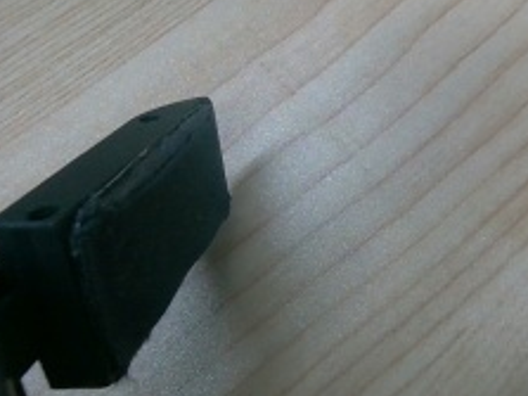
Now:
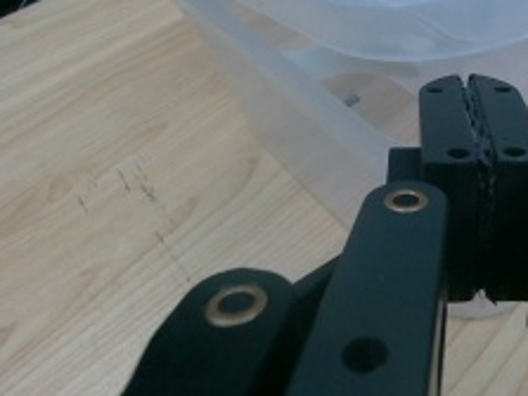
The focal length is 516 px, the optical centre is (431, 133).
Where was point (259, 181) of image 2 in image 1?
out of view
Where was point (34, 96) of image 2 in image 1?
out of view
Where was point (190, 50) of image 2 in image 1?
out of view
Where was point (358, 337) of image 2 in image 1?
on the gripper
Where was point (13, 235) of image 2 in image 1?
out of view
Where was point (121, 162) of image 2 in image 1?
out of view
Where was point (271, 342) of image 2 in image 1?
on the gripper
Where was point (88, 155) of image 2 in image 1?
out of view
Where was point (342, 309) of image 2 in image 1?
on the gripper
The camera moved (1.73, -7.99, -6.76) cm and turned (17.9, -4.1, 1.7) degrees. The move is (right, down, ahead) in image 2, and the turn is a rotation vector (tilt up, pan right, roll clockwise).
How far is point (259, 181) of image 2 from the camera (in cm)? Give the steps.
Match in image 1: out of view, so can't triangulate
Estimated depth ≈ 24.7 cm
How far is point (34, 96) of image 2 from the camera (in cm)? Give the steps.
Match in image 1: out of view, so can't triangulate
Estimated depth ≈ 29.8 cm
